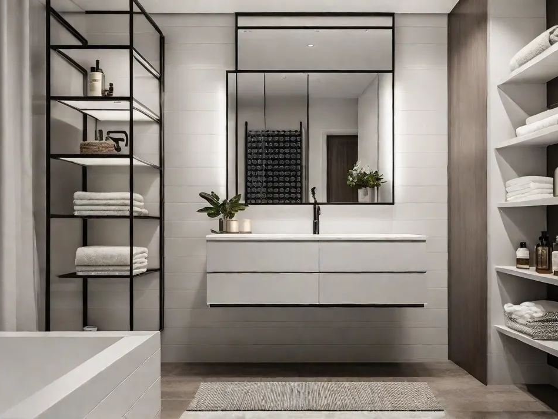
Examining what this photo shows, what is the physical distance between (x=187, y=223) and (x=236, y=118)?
0.84m

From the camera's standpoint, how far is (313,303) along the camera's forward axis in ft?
9.67

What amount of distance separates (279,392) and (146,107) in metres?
2.02

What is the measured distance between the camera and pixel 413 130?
11.4 feet

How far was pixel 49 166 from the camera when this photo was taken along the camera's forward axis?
2.79m

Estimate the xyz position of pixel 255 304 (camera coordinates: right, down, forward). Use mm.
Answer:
(-145, 585, 2941)

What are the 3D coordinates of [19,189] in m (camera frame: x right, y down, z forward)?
(-1.32, -0.10, 2.43)

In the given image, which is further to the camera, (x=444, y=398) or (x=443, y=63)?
(x=443, y=63)

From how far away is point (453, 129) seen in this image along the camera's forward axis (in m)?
3.39

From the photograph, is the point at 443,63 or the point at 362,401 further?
the point at 443,63

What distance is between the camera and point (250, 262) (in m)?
2.94

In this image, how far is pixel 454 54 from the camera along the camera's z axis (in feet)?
11.1

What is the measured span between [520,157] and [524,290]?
80cm

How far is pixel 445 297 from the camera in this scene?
137 inches

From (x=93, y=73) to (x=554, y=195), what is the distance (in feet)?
8.78

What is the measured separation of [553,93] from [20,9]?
9.87 feet

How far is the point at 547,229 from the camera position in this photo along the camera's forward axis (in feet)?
9.46

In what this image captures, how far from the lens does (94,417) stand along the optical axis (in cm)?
146

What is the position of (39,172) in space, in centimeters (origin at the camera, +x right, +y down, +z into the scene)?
(-140, -22, 280)

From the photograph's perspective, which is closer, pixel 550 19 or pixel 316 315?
pixel 550 19

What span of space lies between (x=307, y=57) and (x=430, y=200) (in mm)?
1365
